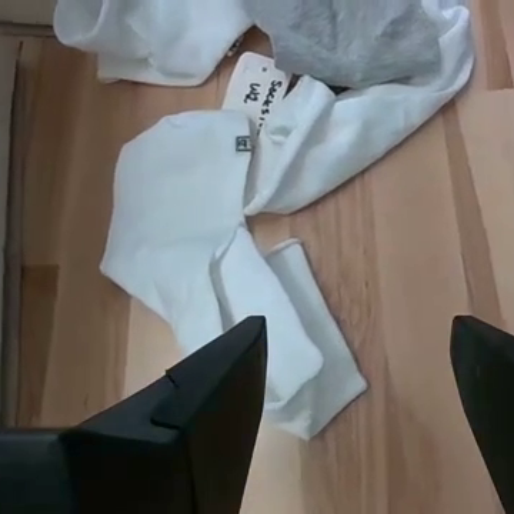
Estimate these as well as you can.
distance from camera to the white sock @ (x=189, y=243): 24.2 cm
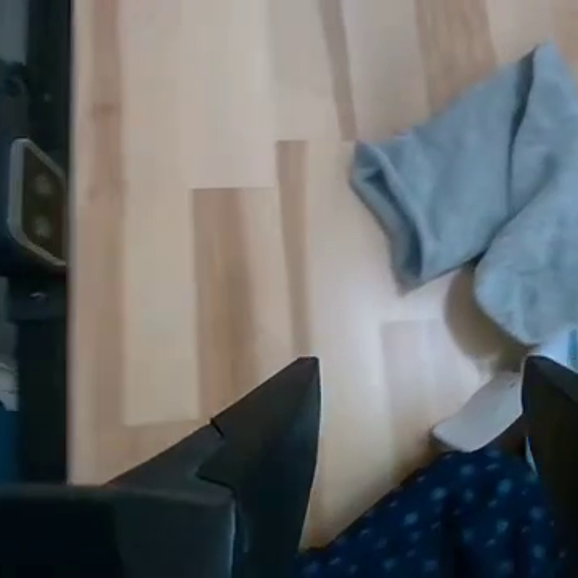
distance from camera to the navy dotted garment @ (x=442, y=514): 21.4 cm
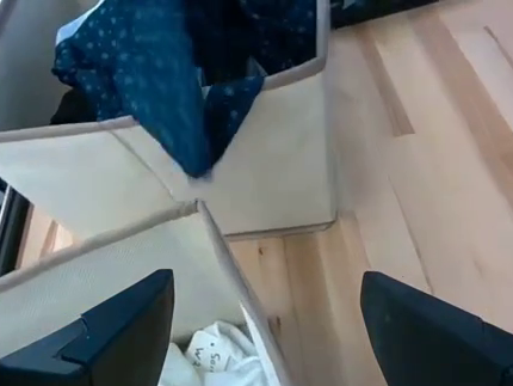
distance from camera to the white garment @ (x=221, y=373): 31.4 cm
